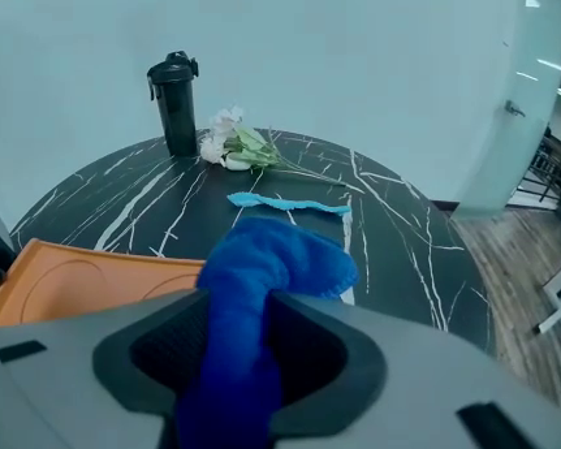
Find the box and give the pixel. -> (81, 277)
